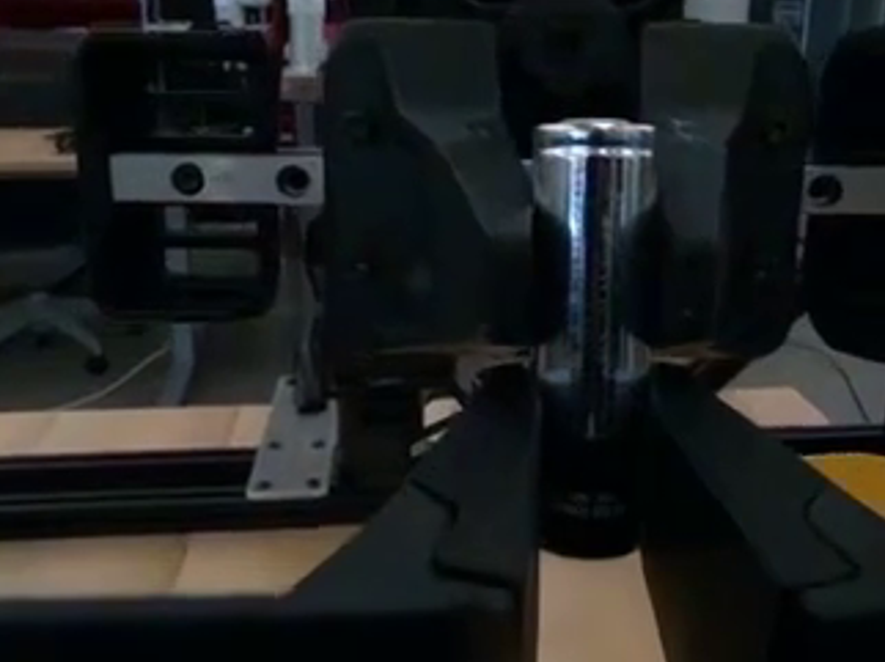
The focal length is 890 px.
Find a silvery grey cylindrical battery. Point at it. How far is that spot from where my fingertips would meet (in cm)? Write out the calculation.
Where the fingertips would meet: pixel (583, 410), depth ≈ 11.0 cm
Silvery grey cylindrical battery: pixel (589, 152), depth ≈ 9.5 cm
Forward = object depth − fingertip depth = 9.5 − 11.0 = -1.5 cm
Right of the fingertips ≈ -0.1 cm
Down from the fingertips ≈ -3.0 cm
Distance = √(forward² + right² + down²) = √((-1.5)² + (-0.1)² + (-3.0)²) = 3.4 cm
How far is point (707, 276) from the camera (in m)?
0.10
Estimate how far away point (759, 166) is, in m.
0.15
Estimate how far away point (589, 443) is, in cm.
9.5
